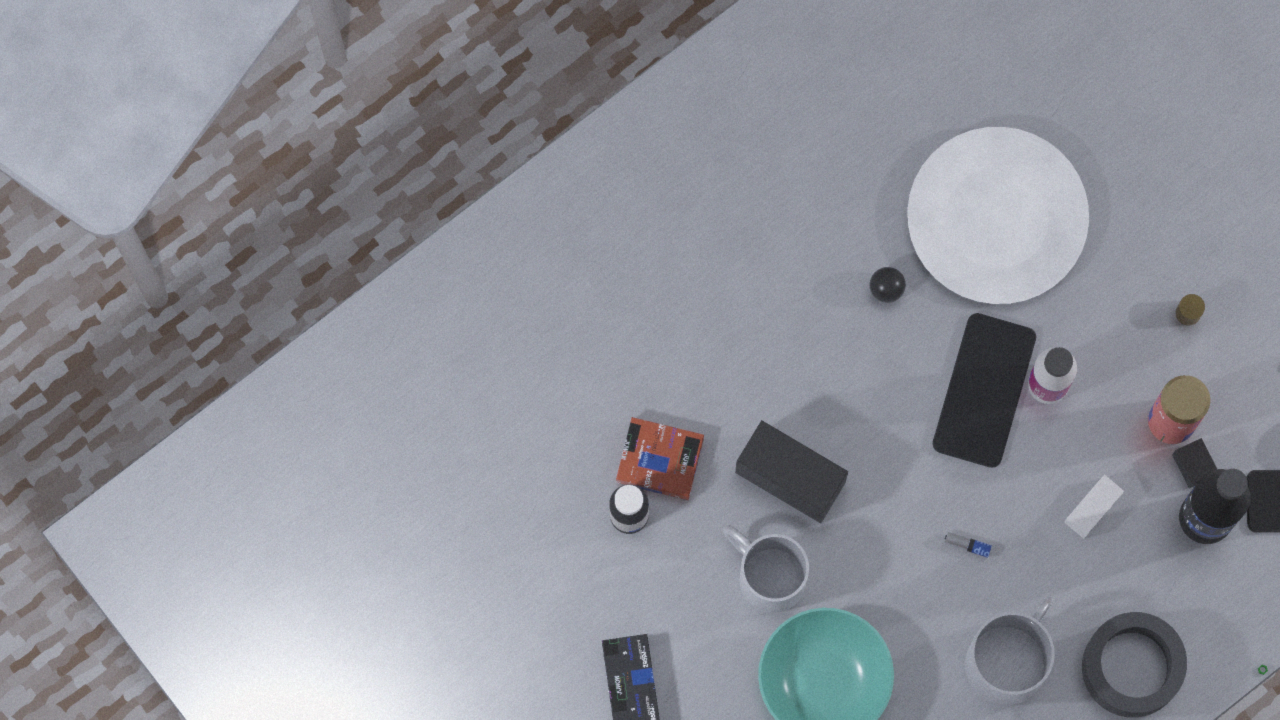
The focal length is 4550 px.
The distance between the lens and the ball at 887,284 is 4.97m.
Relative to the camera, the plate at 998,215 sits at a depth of 5.02m.
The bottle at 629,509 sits 4.85m from the camera.
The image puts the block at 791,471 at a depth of 4.88m.
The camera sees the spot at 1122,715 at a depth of 4.91m.
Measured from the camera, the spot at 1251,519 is 4.95m away.
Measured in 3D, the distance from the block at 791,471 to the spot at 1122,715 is 0.44m.
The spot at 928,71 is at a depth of 5.05m.
